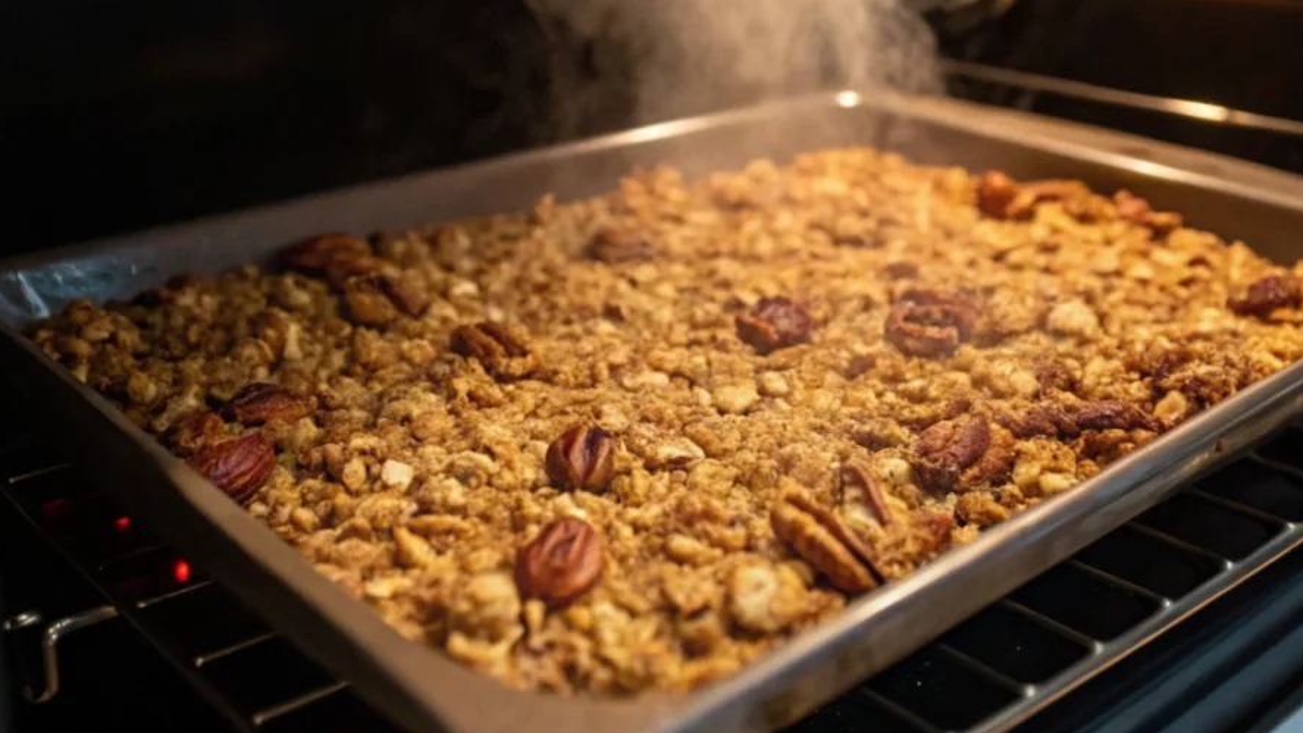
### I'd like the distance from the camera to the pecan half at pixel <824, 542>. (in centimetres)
51.3

